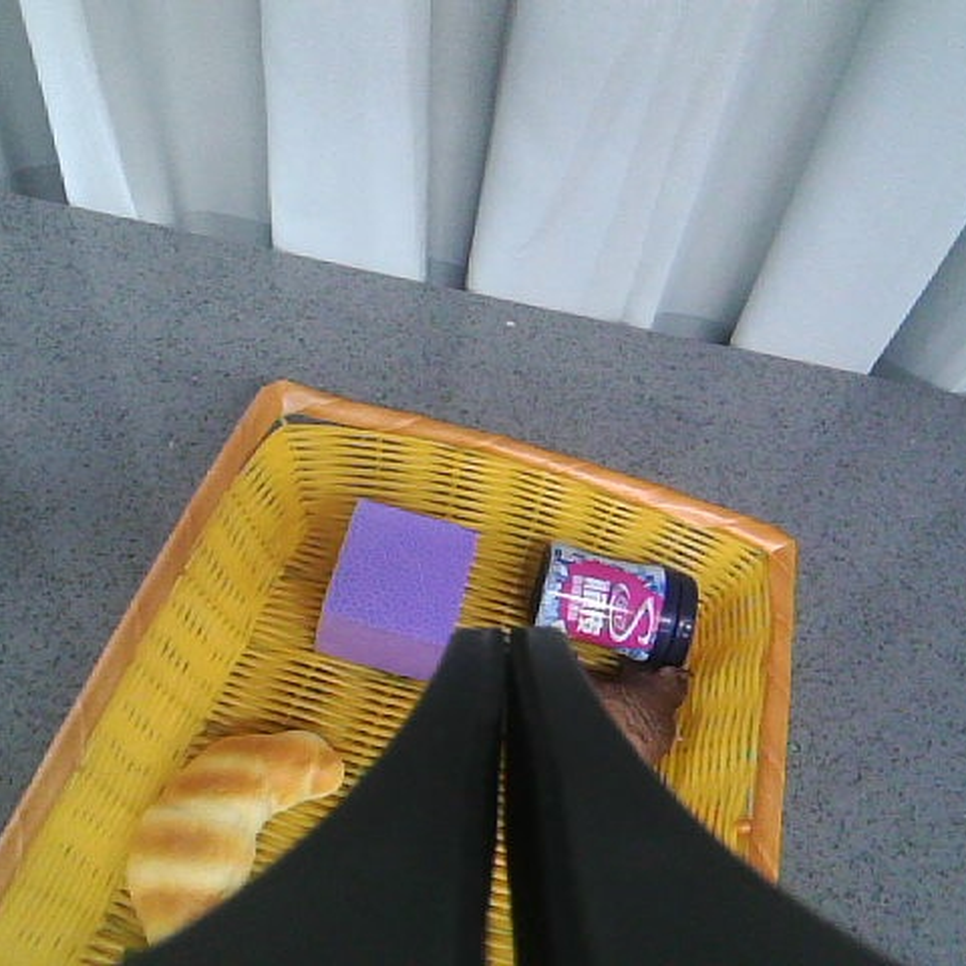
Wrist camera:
Which way would a fan aimed from the purple block near [395, 598] at the croissant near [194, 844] push the air, right or left as seen by the camera? Left
If a laser pointer held at the croissant put its dot on the purple block near [395, 598], in which direction across the image was it shining, right or left? Right
Treating the picture as a map oriented with south at the top, which is further south: the croissant or the purple block near [395, 598]? The purple block
